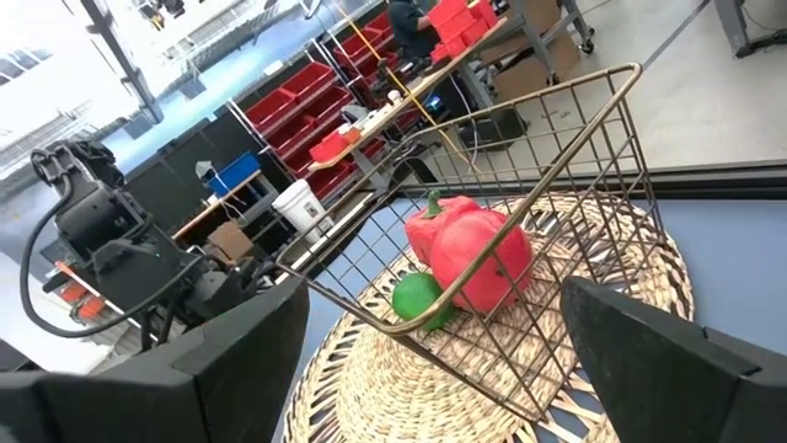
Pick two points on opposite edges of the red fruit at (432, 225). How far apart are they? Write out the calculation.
Actual size ~ 6.9 cm
Edge pixels: (412, 248), (459, 196)
Apparent size = sqrt((459 - 412)**2 + (248 - 196)**2) = 70 px
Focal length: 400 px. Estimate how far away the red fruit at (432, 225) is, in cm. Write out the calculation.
Depth = focal length * actual size / apparent size = 400 * 6.9 / 70 = 39.4 cm
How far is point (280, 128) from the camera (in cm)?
400.5
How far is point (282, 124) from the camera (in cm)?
396.0
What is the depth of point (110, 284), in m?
0.39
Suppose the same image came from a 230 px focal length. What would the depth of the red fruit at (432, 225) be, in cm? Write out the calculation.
Depth = focal length * actual size / apparent size = 230 * 6.9 / 70 = 22.7 cm
